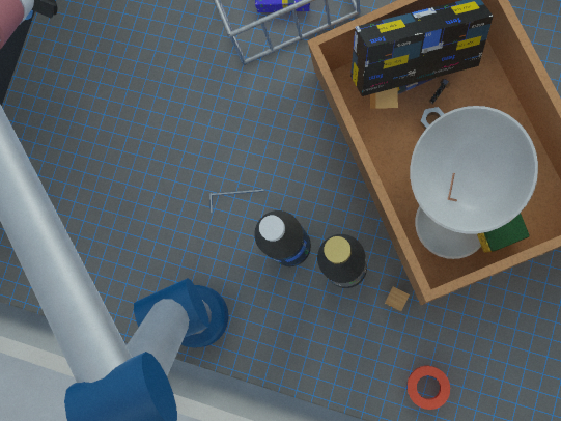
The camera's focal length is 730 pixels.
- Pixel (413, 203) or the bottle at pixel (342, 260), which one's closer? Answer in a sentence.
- Between the bottle at pixel (342, 260) and pixel (413, 203), the one that comes first in depth is the bottle at pixel (342, 260).
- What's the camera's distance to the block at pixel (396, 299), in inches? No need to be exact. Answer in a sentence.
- In this image, the depth of the block at pixel (396, 299) is roughly 40in.
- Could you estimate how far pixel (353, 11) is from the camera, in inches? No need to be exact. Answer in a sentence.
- The camera is separated from pixel (353, 11) by 44in.
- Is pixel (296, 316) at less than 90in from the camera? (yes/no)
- yes
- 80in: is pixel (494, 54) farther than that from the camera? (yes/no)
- no
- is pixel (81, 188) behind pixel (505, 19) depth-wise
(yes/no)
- yes
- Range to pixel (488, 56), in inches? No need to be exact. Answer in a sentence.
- The scene depth at pixel (488, 56) is 42in.
